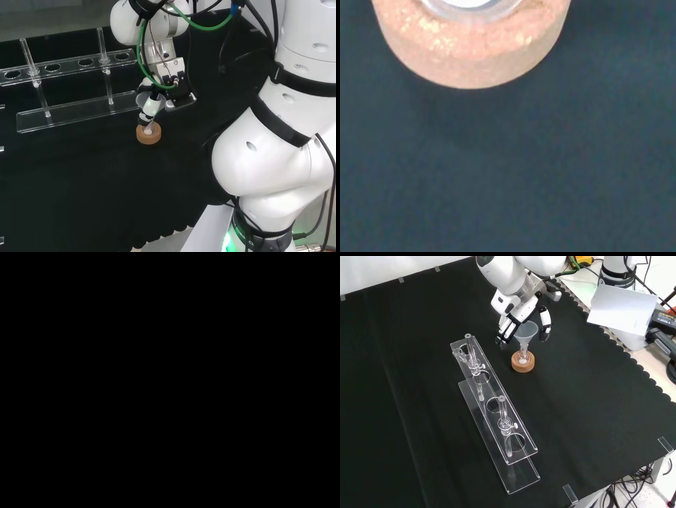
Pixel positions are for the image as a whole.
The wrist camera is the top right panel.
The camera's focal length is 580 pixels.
How far would I have to move to get from point (383,5) to point (526,148) in a straight line in centimetres? Just the number.
7.6
Estimate the camera's range to point (523,76). Use centimetres. Just the number.
23.5
What distance is point (526,148) from the camera at in centimetres? Just the number.
22.6
What's the distance to point (439,33) from the camera position in centimetres? Just the number.
20.7
Judging from the image, how far is point (439,33) from point (457,37) in centimetres? Just the number.
0.7
